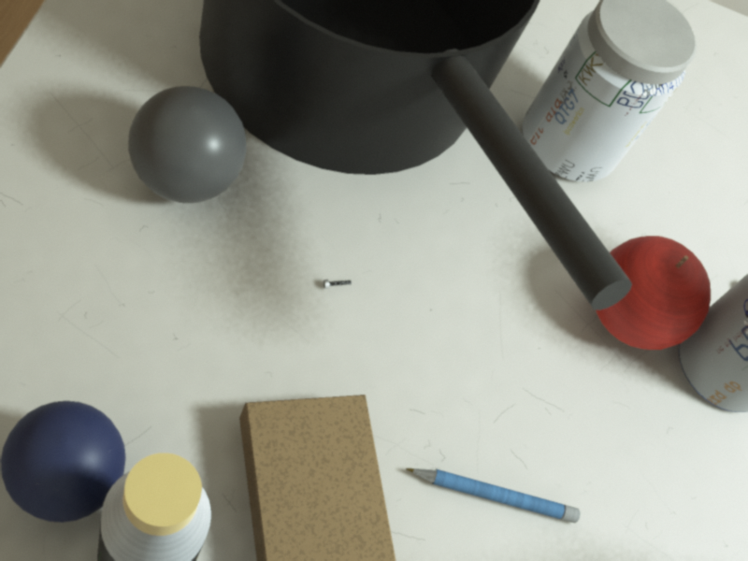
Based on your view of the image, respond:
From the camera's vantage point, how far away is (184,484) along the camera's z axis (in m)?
0.41

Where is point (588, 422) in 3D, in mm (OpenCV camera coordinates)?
(127, 84, 601)

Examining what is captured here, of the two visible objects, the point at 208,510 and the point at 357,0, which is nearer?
the point at 208,510

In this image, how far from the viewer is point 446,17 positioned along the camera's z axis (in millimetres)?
732

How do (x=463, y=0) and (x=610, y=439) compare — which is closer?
(x=610, y=439)

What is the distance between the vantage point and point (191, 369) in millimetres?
553

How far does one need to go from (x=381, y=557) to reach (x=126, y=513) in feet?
0.49

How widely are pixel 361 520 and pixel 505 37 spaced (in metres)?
0.28

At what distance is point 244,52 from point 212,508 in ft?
0.85

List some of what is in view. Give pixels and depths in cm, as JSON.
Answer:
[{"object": "ball", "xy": [62, 461], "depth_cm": 45.6}, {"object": "bottle", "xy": [155, 512], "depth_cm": 39.7}]

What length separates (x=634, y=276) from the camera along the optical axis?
59.2 centimetres

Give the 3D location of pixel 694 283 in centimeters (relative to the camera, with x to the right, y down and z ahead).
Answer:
(18.6, 0.2, 59.2)

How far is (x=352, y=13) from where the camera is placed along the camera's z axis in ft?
2.33

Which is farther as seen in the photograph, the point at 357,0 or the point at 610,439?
the point at 357,0

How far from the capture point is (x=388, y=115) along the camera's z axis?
59.5 cm

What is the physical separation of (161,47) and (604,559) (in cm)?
41.4

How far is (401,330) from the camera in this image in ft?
1.97

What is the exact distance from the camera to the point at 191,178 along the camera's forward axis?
1.836ft
